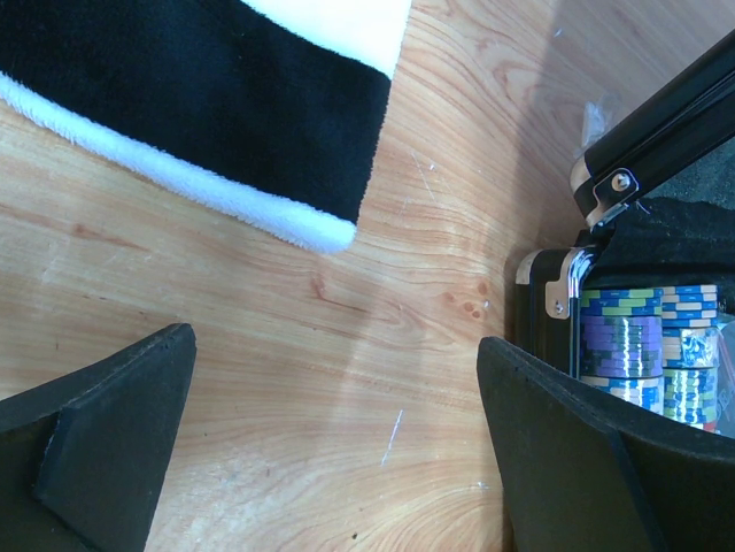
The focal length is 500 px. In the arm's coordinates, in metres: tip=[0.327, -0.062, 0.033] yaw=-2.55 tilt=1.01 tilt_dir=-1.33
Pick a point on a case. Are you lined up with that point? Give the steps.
Case: pixel (694, 189)
Spot straight below the gripper: (300, 337)
Gap right in the picture ≈ 0.155 m
Gap up in the picture ≈ 0.062 m
Picture right, in the arm's axes = (cos(yaw), sin(yaw)) = (cos(-2.55), sin(-2.55)) = (-0.830, -0.558)
Picture up, in the arm's axes = (-sin(yaw), cos(yaw)) = (0.558, -0.830)
Move = gap right × picture right + gap up × picture up = 0.155 × (-0.830, -0.558) + 0.062 × (0.558, -0.830) = (-0.094, -0.138) m
Target = tip + move = (0.327, -0.062) + (-0.094, -0.138) = (0.233, -0.200) m
Distance to move = √((-0.094)² + (-0.138)²) = 0.167 m
Lined up (within 0.02 m)? 0.167 ≥ 0.02, so no
